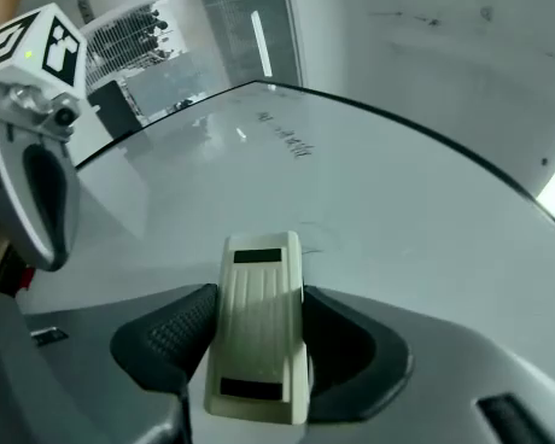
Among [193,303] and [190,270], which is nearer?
[193,303]

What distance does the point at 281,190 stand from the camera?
0.20 m

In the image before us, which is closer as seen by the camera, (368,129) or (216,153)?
(368,129)

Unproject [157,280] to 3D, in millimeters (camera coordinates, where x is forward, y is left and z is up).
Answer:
(160, 119, -62)

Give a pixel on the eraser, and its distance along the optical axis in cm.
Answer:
[261,326], 9.4 cm

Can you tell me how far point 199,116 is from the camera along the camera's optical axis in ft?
1.49

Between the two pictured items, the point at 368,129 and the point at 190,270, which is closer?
the point at 190,270

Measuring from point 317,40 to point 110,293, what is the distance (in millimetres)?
1941

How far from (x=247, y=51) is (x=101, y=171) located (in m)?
1.33

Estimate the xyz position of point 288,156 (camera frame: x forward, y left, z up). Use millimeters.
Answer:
(242, -17, 91)

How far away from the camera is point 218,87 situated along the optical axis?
43.60 inches

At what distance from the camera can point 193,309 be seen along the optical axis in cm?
7.3

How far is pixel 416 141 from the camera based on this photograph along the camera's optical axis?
0.21 meters

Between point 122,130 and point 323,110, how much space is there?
1438 millimetres

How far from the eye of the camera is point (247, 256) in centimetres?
11.0

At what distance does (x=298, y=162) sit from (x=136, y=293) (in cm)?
24.3

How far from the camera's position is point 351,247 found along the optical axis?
0.488 feet

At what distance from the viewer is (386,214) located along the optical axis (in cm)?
16.0
